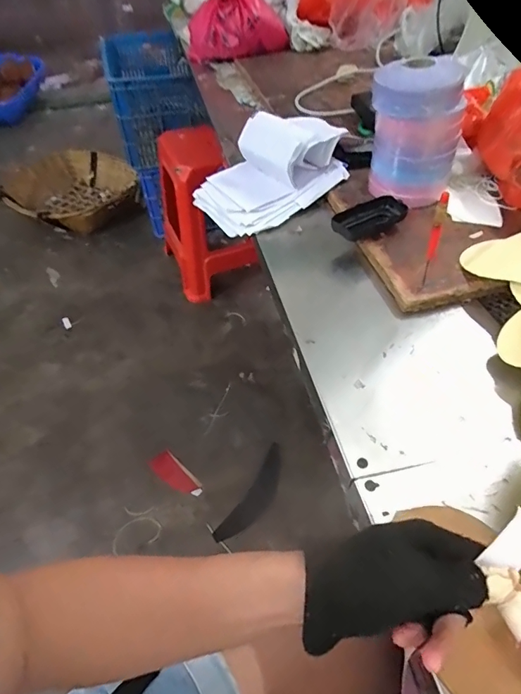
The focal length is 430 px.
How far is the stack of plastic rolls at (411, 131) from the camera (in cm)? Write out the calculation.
Edge pixels: (419, 58), (414, 208)
Physical span ≈ 21.6 cm
Span in the image = sqrt((419 - 414)^2 + (208 - 58)^2) = 150 px
Distance from the camera = focal length * physical span / span in the image = 430 * 21.6 / 150 = 61.9 cm
